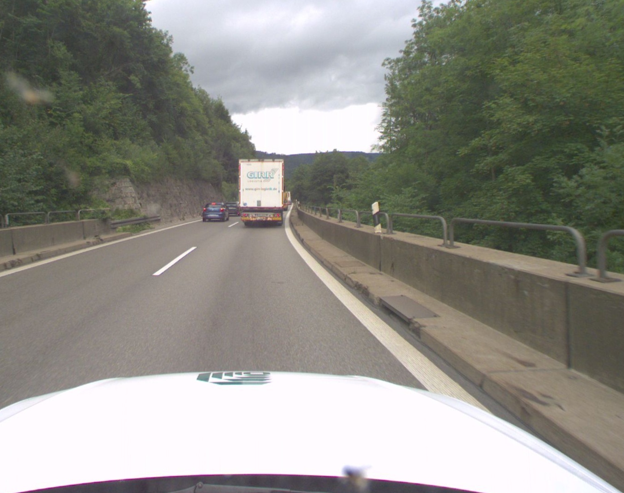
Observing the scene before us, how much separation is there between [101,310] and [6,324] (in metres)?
1.26

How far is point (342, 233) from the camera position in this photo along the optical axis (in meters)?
12.7

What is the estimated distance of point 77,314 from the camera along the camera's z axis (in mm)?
5892

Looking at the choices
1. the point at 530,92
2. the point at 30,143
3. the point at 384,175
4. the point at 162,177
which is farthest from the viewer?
the point at 384,175

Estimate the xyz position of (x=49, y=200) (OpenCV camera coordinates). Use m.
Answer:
(-12.52, -2.08, 19.35)

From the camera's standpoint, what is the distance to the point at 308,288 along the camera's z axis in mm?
8132

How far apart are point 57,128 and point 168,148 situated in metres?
12.4

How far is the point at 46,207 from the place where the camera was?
16.8 meters

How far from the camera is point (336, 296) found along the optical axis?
7.51m

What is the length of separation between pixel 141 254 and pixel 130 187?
44.3ft

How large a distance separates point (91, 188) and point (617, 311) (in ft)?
79.4

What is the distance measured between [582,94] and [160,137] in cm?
3356

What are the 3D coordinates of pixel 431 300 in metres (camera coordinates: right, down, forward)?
(1.54, 0.70, 6.65)

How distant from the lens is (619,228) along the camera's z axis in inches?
514

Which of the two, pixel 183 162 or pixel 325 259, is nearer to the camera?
pixel 325 259

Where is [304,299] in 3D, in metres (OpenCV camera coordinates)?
(-0.20, 0.82, 7.36)

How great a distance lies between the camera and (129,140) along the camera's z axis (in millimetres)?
29496

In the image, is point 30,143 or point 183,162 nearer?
point 30,143

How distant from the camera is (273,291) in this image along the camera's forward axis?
312 inches

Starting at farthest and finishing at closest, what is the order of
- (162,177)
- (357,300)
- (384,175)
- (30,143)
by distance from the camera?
(384,175) > (162,177) > (30,143) > (357,300)

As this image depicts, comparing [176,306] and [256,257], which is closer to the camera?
[176,306]

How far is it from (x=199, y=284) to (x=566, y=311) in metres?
5.93

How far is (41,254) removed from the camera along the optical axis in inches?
434
